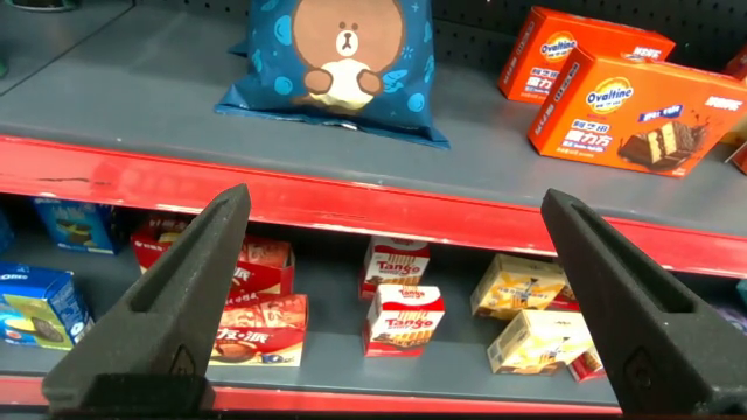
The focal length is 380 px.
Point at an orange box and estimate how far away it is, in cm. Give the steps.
Pixel: (636, 99)
Endpoints: (546, 98), (729, 132)
Size in the image = √((729 − 546)² + (132 − 98)²) = 186 px
Real size ≈ 18.7 cm
Depth = focal length × real size ÷ size in the image = 380 × 18.7 ÷ 186 = 38.2 cm
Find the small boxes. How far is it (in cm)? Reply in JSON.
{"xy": [402, 315], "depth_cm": 56.0}
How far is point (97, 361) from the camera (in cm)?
6.4
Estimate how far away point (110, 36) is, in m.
0.396
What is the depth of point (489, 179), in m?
0.348
